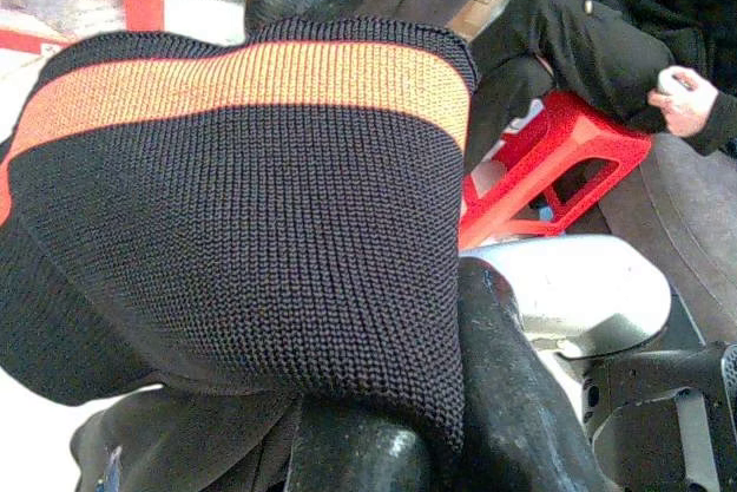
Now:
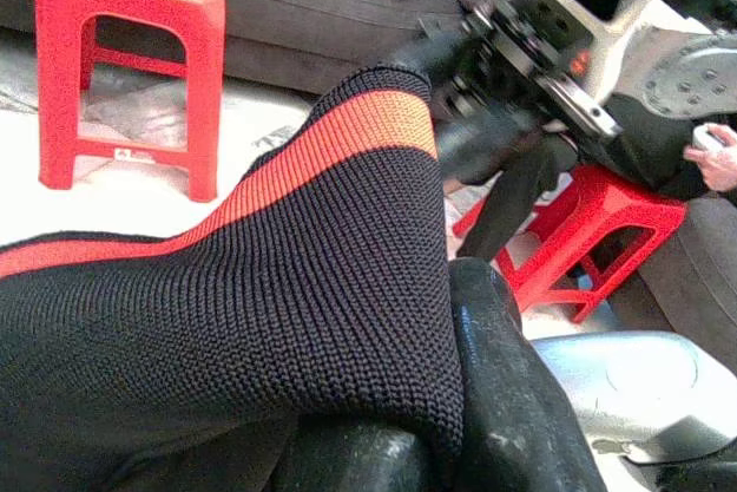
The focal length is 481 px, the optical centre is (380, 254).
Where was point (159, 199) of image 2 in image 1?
hidden
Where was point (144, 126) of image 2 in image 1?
[78, 20]
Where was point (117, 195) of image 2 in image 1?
hidden
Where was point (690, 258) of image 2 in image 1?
[649, 193]
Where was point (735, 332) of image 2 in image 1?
[681, 265]
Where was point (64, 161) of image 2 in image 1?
out of view
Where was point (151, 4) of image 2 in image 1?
out of view
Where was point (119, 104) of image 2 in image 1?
out of view
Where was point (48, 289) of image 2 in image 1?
on the gripper
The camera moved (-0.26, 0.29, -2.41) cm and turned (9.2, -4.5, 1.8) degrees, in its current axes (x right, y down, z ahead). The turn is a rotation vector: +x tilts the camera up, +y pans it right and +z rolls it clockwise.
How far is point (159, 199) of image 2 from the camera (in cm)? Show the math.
Match in image 1: hidden, so can't triangulate
Depth by eye ≈ 96.9 cm
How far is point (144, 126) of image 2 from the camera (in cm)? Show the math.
Match in image 1: (78, 20)
Lens distortion: small
Without the rotation = (78, 20) rotated by (-9.2, 4.5, -1.8) degrees = (139, 125)
Shift in x = 139 - 144 = -5 px, too small to triangulate
Depth by eye ≈ 105.0 cm
